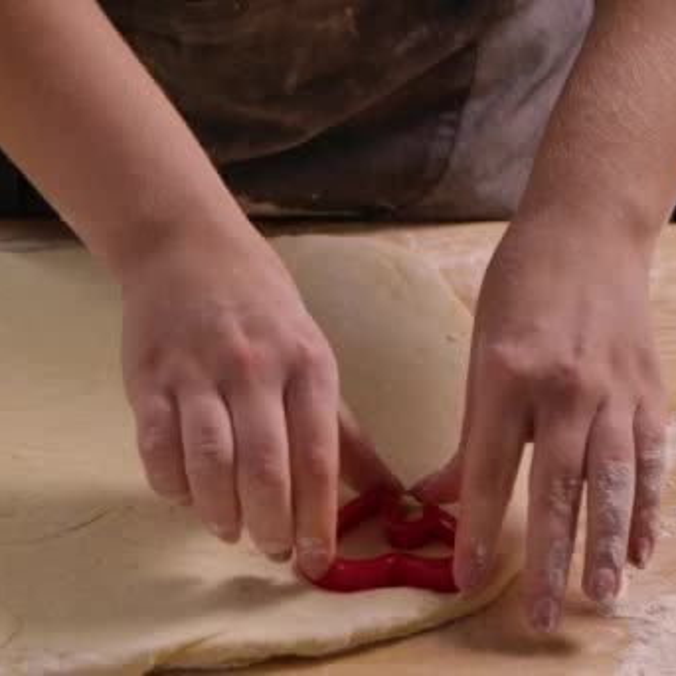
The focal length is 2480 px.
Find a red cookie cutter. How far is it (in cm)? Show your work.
Position in the image: (396, 538)
Edge pixels: (313, 580), (453, 540)
Apparent span = √((453 − 313)² + (580 − 540)²) = 146 px
Real span ≈ 6.3 cm
Depth = focal length × real span ÷ apparent span = 2480 × 6.3 ÷ 146 = 107.0 cm
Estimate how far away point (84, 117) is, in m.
1.085
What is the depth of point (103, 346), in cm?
127.6
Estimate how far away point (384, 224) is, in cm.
144.0
